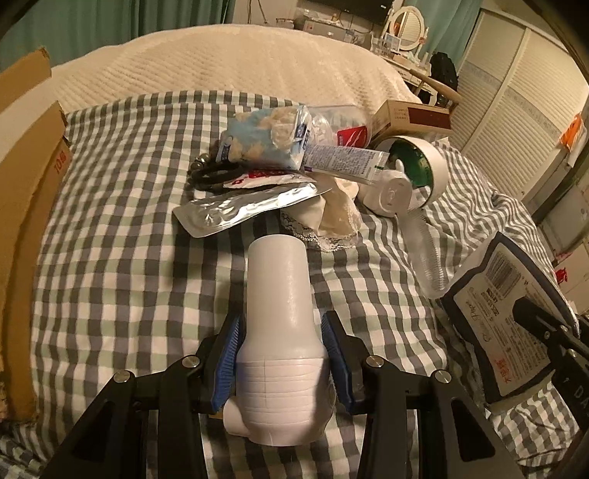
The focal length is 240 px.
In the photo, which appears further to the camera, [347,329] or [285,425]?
[347,329]

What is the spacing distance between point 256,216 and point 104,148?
0.192m

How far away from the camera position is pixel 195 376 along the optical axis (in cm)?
6.6

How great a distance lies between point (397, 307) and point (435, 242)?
0.094 meters

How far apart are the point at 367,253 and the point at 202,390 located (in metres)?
0.141

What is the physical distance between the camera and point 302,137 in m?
0.160

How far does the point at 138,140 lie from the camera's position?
189mm

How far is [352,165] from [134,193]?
0.541 ft

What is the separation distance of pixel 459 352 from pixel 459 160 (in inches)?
12.07

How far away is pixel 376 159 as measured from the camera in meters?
0.150

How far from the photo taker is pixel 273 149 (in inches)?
6.27

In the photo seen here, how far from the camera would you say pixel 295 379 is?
0.251 ft

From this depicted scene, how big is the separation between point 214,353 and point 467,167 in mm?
417

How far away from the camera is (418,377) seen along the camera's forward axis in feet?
0.222

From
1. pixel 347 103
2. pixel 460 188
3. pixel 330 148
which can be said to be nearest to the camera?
pixel 330 148

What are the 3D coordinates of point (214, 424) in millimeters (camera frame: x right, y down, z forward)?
(-41, 95, 90)

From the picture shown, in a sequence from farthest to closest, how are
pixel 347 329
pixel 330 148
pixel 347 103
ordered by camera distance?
1. pixel 347 103
2. pixel 330 148
3. pixel 347 329

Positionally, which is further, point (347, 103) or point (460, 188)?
point (347, 103)

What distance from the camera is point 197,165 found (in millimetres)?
184

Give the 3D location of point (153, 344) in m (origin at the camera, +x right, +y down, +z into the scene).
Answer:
(-0.077, 0.056, 0.103)

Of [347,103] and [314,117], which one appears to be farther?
[347,103]

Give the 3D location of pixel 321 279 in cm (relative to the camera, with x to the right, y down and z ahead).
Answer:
(1.8, 2.6, 15.2)

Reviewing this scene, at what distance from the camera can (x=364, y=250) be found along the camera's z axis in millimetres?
169
